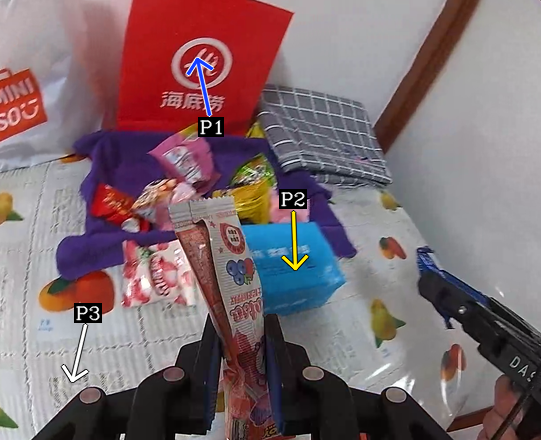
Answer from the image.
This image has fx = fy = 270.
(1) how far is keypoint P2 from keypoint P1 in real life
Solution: About 0.309 metres
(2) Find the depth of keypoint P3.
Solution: About 0.158 metres
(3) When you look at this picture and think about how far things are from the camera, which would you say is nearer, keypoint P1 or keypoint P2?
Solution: Keypoint P2
